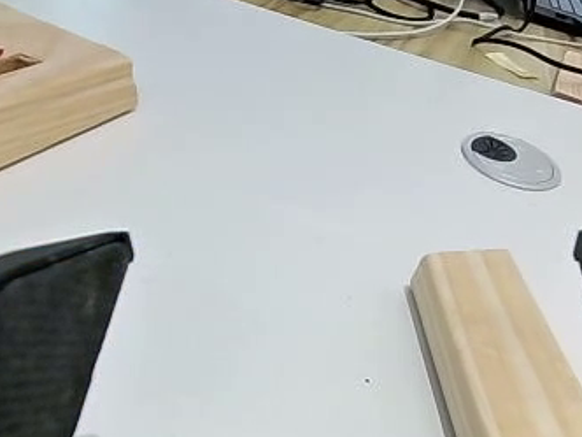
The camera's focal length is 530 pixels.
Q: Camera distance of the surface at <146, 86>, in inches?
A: 11.5in from the camera.
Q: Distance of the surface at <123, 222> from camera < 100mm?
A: No.
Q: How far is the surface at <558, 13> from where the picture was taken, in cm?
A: That's 57.2cm.
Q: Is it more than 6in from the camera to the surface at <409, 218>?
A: Yes.
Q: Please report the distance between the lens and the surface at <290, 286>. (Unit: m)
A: Maybe 0.196m.
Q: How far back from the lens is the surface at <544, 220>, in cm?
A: The surface at <544, 220> sits about 25.3cm away.
